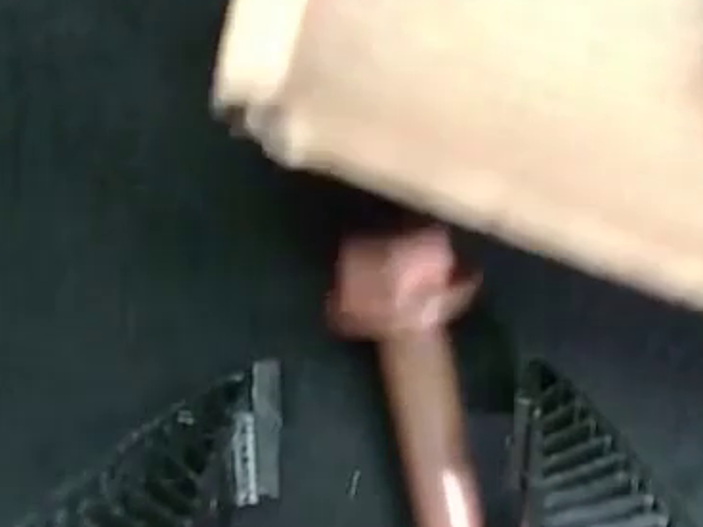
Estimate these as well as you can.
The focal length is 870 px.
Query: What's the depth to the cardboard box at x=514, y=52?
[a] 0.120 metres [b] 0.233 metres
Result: a
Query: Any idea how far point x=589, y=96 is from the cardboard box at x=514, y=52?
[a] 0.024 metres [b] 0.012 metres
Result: b
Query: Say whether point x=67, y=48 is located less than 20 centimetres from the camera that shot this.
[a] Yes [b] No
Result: a
